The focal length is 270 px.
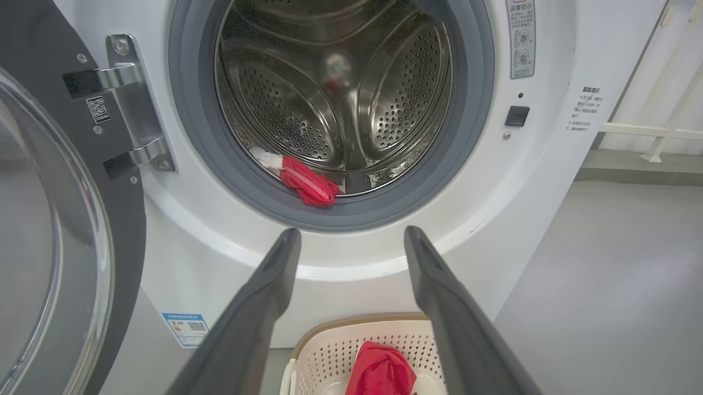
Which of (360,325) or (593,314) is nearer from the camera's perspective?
(360,325)

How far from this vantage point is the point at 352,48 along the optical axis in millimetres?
497

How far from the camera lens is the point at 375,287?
40.1 cm

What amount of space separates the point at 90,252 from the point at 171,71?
0.178m

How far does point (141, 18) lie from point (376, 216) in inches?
12.35

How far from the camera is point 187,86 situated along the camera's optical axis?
10.20 inches

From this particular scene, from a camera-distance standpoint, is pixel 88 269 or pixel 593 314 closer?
pixel 88 269

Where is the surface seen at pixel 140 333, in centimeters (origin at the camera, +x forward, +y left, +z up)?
(51.8, 42.0, -28.5)

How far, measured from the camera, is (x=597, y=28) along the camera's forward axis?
22.6 centimetres

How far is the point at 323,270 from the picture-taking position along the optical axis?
39.1cm

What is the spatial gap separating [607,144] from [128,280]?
188.9 centimetres

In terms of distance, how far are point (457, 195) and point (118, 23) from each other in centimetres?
39.1

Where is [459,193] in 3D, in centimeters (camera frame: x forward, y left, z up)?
(33.6, -13.7, -0.2)

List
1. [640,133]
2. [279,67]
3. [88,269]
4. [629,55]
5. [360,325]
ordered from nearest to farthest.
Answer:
1. [88,269]
2. [629,55]
3. [360,325]
4. [279,67]
5. [640,133]

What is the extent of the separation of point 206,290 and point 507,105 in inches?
18.10

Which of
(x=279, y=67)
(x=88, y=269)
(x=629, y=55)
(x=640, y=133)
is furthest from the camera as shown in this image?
(x=640, y=133)

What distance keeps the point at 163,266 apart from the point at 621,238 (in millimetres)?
1203

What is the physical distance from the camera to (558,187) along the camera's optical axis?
315 mm

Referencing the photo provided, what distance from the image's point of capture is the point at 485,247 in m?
0.365

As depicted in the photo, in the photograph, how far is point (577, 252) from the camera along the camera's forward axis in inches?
29.69

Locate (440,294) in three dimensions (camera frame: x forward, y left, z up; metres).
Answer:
(0.072, -0.024, -0.028)

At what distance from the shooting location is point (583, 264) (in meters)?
0.719

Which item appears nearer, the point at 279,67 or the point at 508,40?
the point at 508,40
